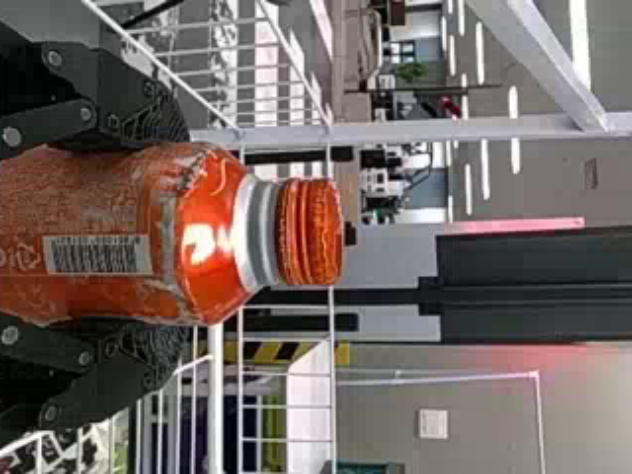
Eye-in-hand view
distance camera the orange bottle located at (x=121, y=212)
Maybe 12.9 centimetres.
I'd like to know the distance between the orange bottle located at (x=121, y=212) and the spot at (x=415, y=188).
Close to 807.9 centimetres.
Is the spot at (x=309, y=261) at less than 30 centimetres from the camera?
yes
